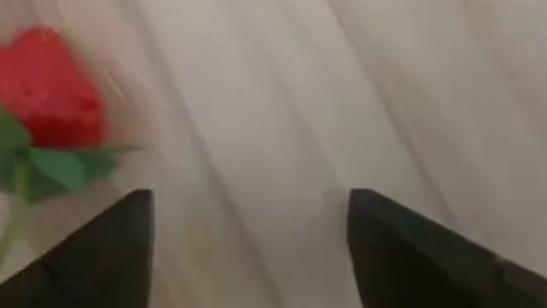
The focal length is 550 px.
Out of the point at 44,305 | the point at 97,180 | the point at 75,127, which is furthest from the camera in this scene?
the point at 97,180

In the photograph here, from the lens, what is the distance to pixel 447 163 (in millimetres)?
116

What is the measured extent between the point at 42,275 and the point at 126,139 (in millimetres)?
64

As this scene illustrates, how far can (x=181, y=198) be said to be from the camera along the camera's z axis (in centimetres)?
12.6

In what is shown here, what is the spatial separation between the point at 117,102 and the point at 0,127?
0.03 meters

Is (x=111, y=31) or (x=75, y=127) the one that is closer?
(x=75, y=127)

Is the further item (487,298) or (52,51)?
(52,51)

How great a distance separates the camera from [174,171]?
0.13 metres

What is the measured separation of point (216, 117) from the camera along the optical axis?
0.12 metres

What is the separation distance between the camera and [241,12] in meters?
0.12

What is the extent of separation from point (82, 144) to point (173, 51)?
0.03 meters

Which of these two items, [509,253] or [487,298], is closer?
[487,298]

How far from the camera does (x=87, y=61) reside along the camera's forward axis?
0.426 ft

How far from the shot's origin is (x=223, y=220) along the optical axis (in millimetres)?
125

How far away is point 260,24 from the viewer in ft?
0.40

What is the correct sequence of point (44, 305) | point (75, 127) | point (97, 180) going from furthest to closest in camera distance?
point (97, 180)
point (75, 127)
point (44, 305)

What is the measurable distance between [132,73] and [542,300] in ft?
0.31

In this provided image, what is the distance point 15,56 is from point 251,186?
0.188ft

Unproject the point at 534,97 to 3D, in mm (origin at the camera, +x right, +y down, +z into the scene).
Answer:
(50, -11, 113)

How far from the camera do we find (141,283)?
0.09 metres

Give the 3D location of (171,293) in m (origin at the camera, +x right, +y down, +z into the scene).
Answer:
(-0.024, 0.032, 0.127)

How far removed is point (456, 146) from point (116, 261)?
0.07 m

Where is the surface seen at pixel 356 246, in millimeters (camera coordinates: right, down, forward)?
(15, 17, 106)
